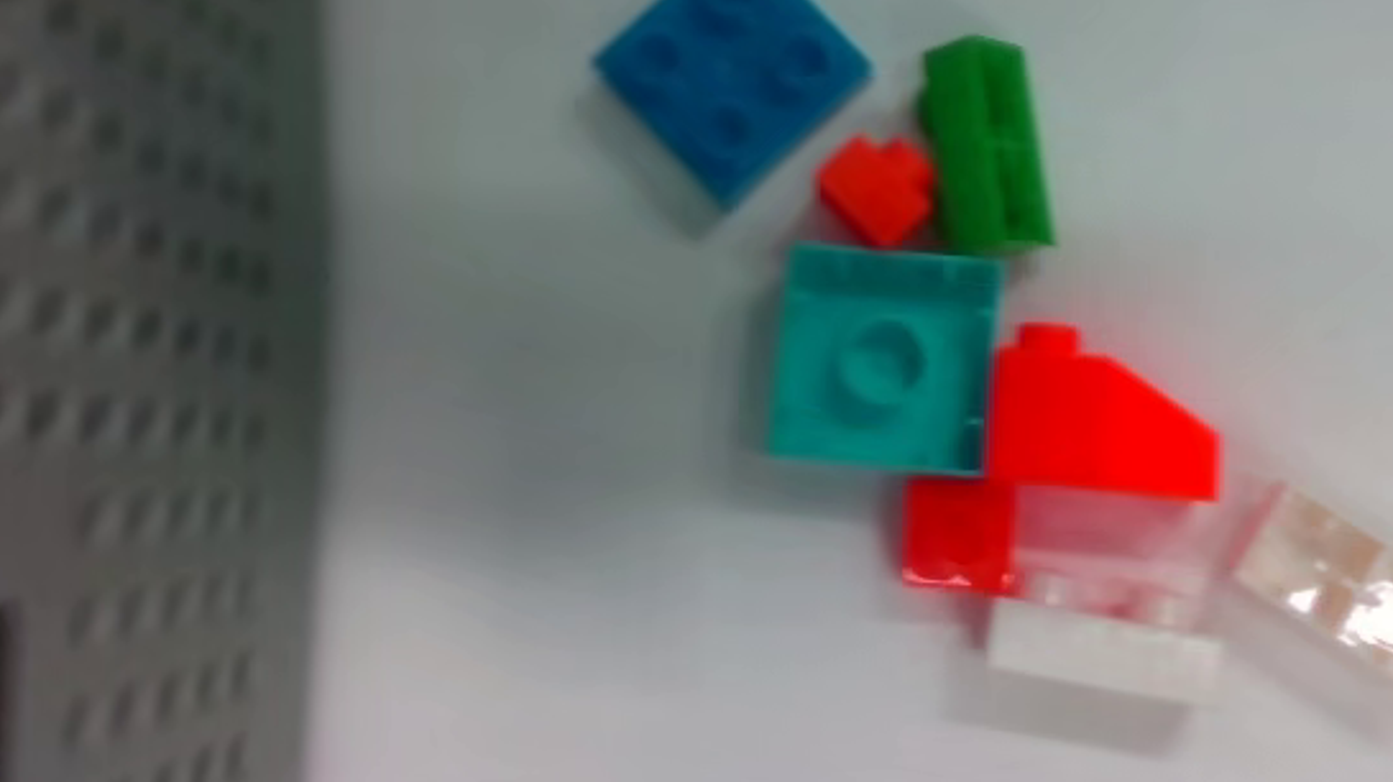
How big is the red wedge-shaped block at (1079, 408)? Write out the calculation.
True span ≈ 2.7 cm
Edges: (993, 400), (1197, 419)
Apparent span = sqrt((1197 - 993)^2 + (419 - 400)^2) = 205 px
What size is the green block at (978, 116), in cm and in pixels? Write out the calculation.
True span ≈ 3.1 cm
Edges: (966, 40), (1000, 254)
Apparent span = sqrt((1000 - 966)^2 + (254 - 40)^2) = 217 px
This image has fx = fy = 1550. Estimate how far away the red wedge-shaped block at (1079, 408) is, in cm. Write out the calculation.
Depth = focal length * true span / apparent span = 1550 * 2.7 / 205 = 20.4 cm
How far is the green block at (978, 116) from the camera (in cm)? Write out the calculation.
Depth = focal length * true span / apparent span = 1550 * 3.1 / 217 = 22.1 cm
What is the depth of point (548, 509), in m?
0.233
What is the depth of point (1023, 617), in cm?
21.2
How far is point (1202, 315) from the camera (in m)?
0.230
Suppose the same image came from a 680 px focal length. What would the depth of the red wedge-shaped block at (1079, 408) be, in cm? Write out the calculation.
Depth = focal length * true span / apparent span = 680 * 2.7 / 205 = 9.0 cm
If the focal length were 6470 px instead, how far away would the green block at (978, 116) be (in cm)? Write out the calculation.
Depth = focal length * true span / apparent span = 6470 * 3.1 / 217 = 92.4 cm
